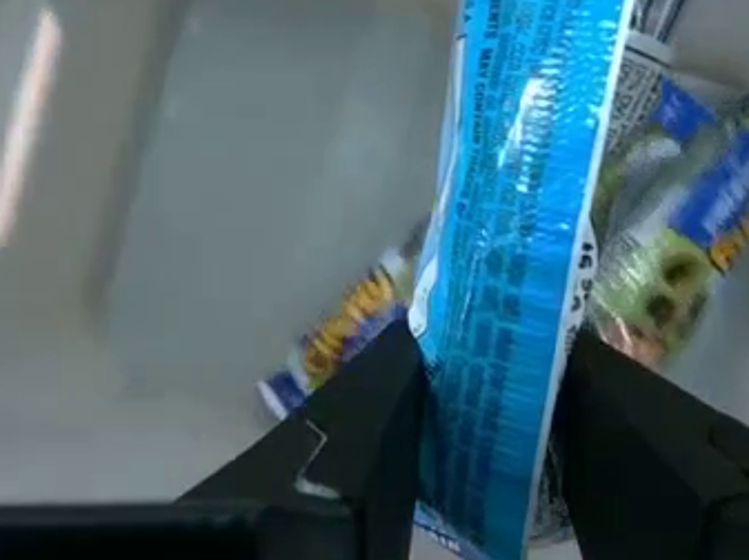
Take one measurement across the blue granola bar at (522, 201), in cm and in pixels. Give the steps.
Physical size ≈ 1.7 cm
Endpoints: (441, 186), (588, 213)
Size in the image = √((588 − 441)² + (213 − 186)²) = 149 px
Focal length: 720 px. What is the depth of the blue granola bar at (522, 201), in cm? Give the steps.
Distance from the camera = focal length × physical size ÷ size in the image = 720 × 1.7 ÷ 149 = 8.2 cm
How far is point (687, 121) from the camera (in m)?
0.17
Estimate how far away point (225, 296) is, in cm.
20.6
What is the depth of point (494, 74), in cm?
7.7
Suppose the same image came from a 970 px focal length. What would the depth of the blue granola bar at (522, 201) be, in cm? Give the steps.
Distance from the camera = focal length × physical size ÷ size in the image = 970 × 1.7 ÷ 149 = 11.1 cm
